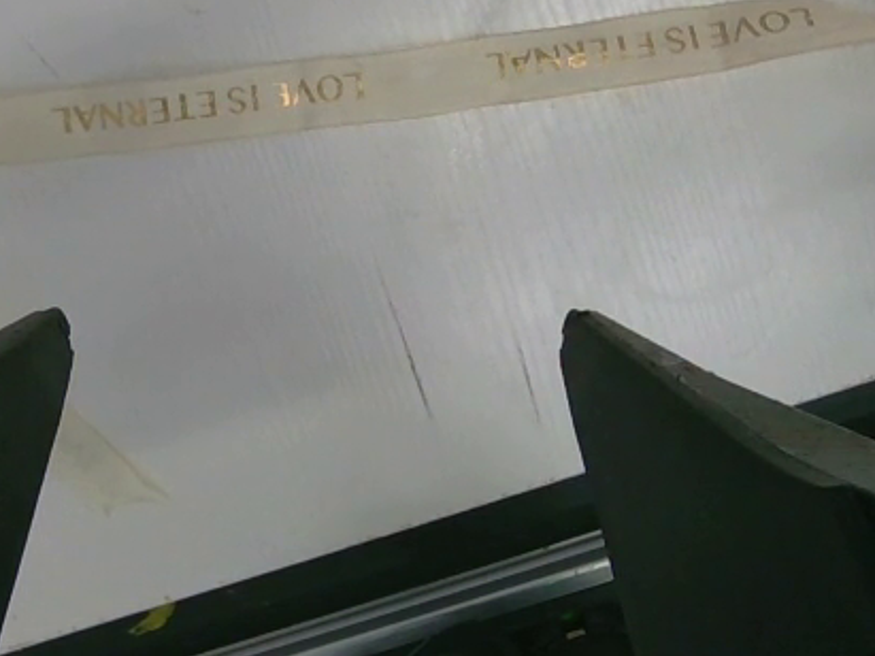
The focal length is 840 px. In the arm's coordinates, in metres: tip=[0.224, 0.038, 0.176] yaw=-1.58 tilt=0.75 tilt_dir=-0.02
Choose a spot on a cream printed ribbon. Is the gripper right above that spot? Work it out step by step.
Cream printed ribbon: at (428, 82)
Spot straight below the gripper: (310, 223)
Gap right in the image ~ 0.043 m
Gap up in the image ~ 0.051 m
Image right, in the arm's axes = (cos(yaw), sin(yaw)) = (cos(-1.58), sin(-1.58)) = (-0.009, -1.000)
Image up, in the arm's axes = (-sin(yaw), cos(yaw)) = (1.000, -0.009)
Move = gap right * image right + gap up * image up = 0.043 * (-0.009, -1.000) + 0.051 * (1.000, -0.009) = (0.051, -0.043) m
New position = tip + move = (0.224, 0.038) + (0.051, -0.043) = (0.275, -0.005) m
Distance to move = sqrt(0.051**2 + (-0.043)**2) = 0.067 m
Lined up (within 0.02 m)? 0.067 >= 0.02, so no
